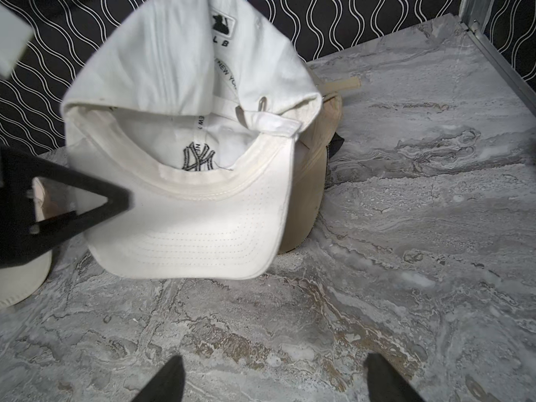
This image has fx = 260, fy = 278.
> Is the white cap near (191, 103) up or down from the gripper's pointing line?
Up.
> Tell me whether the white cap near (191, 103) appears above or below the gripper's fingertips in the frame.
Above.
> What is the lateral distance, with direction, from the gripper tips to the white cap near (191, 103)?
Left by 8.6 cm.
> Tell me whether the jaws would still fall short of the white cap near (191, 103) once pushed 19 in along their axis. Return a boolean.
False
